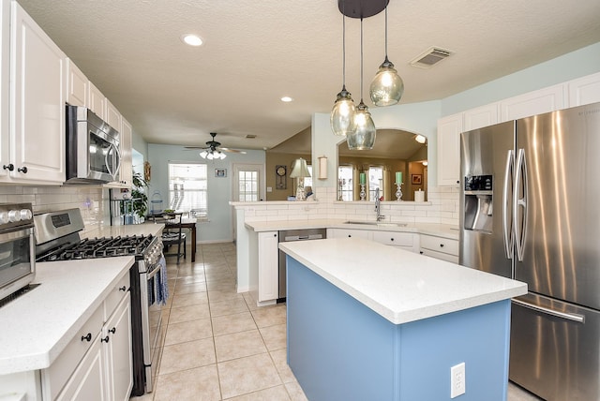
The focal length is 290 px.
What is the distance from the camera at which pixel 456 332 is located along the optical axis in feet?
3.63

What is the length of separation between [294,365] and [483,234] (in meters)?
1.66

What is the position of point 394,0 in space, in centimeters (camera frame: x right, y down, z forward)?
(57, -121, 173)

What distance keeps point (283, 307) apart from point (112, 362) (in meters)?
2.00

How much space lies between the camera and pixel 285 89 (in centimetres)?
322

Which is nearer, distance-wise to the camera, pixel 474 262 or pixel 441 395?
pixel 441 395

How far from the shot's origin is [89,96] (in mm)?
2035

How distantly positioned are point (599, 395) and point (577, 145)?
1357 millimetres

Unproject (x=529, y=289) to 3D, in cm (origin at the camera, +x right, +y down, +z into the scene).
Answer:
(145, 57, 182)

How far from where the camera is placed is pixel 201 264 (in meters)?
5.13

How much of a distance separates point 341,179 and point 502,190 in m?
4.92

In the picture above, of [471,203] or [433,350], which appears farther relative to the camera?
[471,203]

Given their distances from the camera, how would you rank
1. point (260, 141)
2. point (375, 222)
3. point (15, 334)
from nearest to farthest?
point (15, 334)
point (375, 222)
point (260, 141)

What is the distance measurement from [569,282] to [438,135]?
1981mm

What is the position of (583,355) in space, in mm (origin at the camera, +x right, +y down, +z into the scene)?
(1576, 862, 1598)

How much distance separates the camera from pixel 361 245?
2033 millimetres

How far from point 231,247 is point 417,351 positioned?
6.03 m

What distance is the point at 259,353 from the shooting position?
7.55 feet

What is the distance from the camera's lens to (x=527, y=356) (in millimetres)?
1830

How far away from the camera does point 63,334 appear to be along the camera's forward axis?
846mm

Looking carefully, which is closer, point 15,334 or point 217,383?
point 15,334

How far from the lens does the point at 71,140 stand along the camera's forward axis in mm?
1674

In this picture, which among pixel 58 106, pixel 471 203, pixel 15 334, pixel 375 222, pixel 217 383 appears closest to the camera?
pixel 15 334
